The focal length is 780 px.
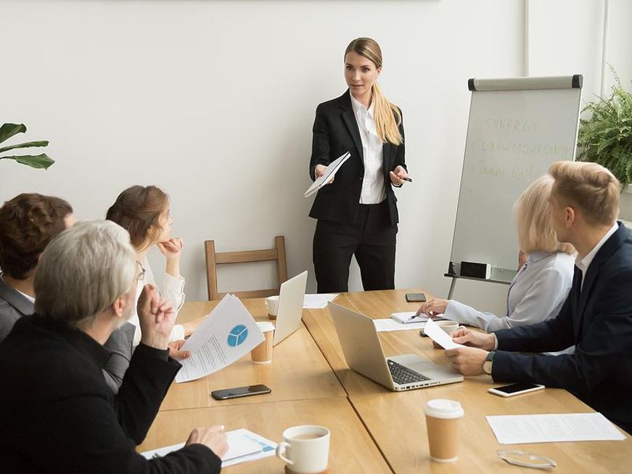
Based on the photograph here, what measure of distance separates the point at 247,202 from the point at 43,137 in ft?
3.97

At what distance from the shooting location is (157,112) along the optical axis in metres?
4.48

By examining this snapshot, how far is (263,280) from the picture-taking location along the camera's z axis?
15.6ft

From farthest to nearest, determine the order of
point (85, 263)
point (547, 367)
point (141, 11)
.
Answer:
1. point (141, 11)
2. point (547, 367)
3. point (85, 263)

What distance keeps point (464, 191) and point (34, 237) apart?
2892 mm

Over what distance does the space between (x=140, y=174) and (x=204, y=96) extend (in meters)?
0.58

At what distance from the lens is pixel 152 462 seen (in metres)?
1.56

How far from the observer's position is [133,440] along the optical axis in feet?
5.47

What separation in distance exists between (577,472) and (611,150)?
2.97m

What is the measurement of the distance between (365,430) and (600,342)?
753 millimetres

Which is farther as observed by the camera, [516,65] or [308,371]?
[516,65]

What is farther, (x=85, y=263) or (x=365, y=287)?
(x=365, y=287)

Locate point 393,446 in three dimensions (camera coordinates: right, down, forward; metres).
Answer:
(0.18, 0.49, 1.81)

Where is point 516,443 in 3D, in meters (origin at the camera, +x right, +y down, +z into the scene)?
(0.46, 0.47, 1.80)

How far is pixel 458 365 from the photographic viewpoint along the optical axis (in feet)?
7.51

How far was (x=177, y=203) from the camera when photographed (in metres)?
4.56

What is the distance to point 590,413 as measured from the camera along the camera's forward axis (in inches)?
78.4

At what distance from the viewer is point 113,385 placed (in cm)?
210

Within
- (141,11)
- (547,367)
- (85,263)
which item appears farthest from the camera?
(141,11)

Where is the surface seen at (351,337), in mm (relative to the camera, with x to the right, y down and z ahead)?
(105, 295, 2298)

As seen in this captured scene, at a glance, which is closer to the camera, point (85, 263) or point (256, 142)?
point (85, 263)

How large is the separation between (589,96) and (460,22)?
90cm

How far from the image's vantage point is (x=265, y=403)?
7.01 feet
